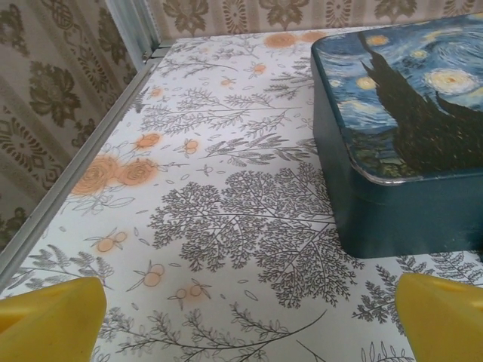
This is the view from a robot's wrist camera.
Prompt: Which horizontal direction does the blue night-sky box @ 400,128 take toward the metal rail @ 69,182 in this image, right or left?
Response: Left.

Prompt: Based on this camera view, which vertical direction (up or down) moves the gripper toward the blue night-sky box @ 400,128?
Response: Up.

Prompt: Does forward motion of 80 millimeters put the gripper's fingertips on the far side of the point level with the metal rail @ 69,182? Write 1 for yes and 0 for no.
Response: 0

